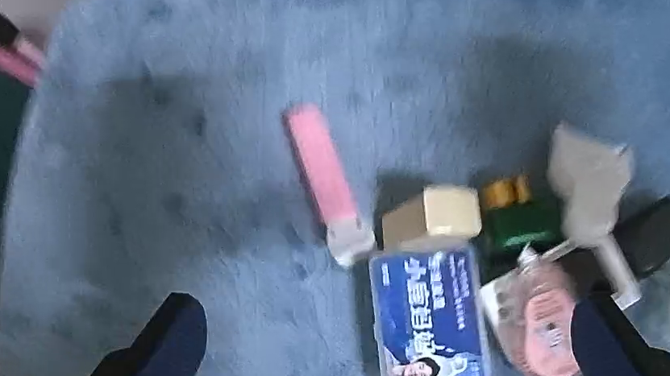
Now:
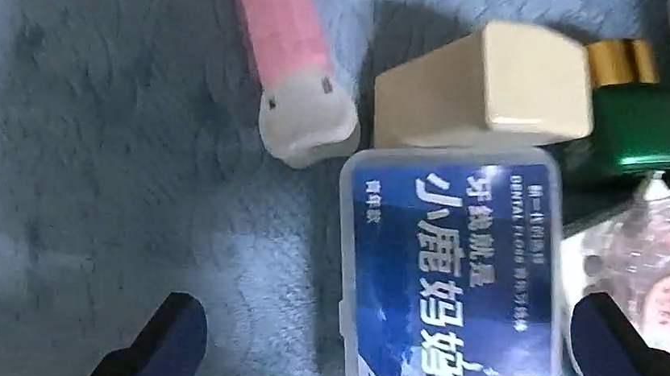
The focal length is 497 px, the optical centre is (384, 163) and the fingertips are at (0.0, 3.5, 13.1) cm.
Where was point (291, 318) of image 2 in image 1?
[349, 345]
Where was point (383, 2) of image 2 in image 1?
[381, 176]
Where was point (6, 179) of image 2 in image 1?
[166, 285]
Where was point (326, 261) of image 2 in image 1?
[365, 310]
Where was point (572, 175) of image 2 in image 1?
[490, 254]
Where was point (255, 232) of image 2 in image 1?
[326, 299]
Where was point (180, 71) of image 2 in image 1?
[275, 217]
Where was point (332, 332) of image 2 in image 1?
[371, 350]
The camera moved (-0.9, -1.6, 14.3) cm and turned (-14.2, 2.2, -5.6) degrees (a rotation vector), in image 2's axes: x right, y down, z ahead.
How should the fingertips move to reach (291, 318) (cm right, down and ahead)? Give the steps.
Match in image 1: (349, 345)
Lens distortion: too large to triangulate
Depth by eye ≈ 14.6 cm
Right of the camera ≈ -2.9 cm
Down from the camera ≈ 4.8 cm
From the fingertips = (right, down, depth) - fingertips = (-2.9, 4.8, 14.6) - (0.0, 3.5, 13.1) = (-2.9, 1.3, 1.5) cm
Between the fingers? maybe
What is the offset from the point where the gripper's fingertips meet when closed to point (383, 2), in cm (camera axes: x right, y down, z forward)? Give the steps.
Match in image 1: (381, 176)
Lens distortion: too large to triangulate
Depth by eye ≈ 15.8 cm
Right of the camera ≈ 0.0 cm
Down from the camera ≈ -5.4 cm
From the fingertips = (right, down, depth) - fingertips = (0.0, -5.4, 15.8) - (0.0, 3.5, 13.1) = (0.0, -8.9, 2.7) cm
Between the fingers? no
